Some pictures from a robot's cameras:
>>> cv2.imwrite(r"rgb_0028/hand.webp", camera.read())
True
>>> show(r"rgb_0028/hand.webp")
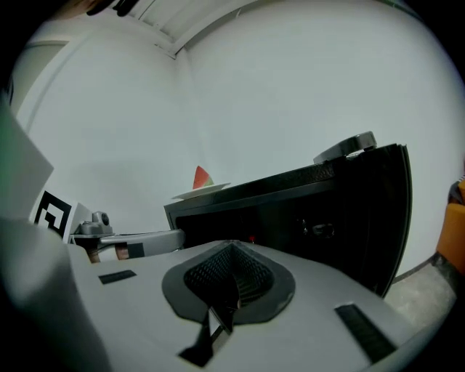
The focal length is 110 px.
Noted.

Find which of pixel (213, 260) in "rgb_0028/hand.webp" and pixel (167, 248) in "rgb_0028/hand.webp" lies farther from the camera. pixel (167, 248) in "rgb_0028/hand.webp"
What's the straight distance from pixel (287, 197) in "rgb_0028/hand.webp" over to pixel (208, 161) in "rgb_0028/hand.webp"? 60.4 cm
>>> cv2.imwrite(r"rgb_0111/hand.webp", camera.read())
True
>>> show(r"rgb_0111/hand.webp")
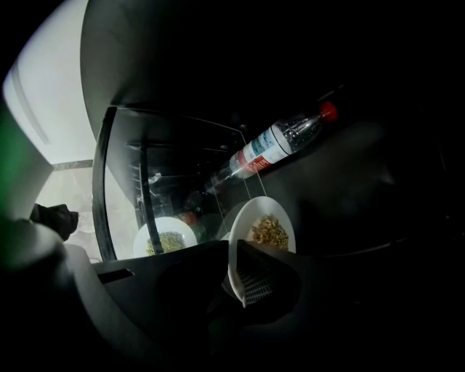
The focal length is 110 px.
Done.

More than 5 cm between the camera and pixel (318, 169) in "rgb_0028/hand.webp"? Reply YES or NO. YES
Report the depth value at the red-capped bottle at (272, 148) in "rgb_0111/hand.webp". 17.9 cm
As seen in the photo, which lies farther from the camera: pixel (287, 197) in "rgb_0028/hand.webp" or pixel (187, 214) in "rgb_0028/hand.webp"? pixel (187, 214) in "rgb_0028/hand.webp"
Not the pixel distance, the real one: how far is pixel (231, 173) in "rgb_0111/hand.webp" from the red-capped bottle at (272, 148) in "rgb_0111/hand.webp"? 12.0 cm
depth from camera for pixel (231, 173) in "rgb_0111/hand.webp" 26.8 cm
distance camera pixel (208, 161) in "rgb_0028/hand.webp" 66.0 cm
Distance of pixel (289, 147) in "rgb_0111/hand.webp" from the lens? 17.2 cm
